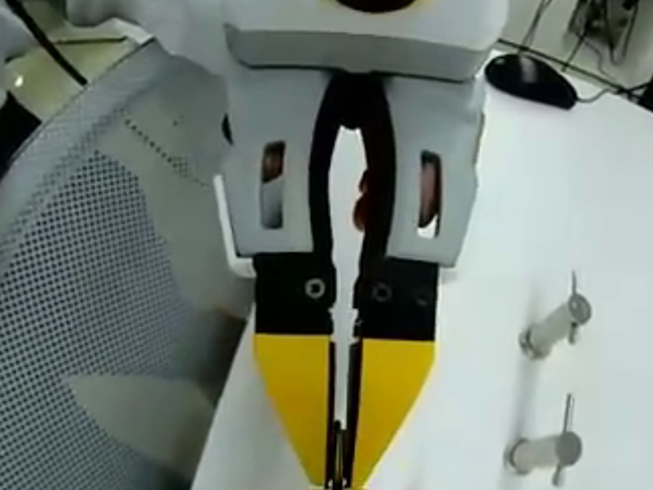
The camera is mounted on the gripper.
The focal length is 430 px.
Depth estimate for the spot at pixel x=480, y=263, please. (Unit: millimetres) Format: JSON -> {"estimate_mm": 309}
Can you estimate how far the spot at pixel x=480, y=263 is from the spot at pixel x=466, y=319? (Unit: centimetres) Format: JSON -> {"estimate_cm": 4.9}
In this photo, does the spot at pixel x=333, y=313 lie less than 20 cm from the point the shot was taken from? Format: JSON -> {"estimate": false}
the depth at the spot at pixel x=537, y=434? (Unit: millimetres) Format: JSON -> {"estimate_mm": 241}
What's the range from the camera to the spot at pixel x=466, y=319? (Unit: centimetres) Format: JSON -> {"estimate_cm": 28.5}
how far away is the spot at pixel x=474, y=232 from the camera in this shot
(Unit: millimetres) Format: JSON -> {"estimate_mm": 323}
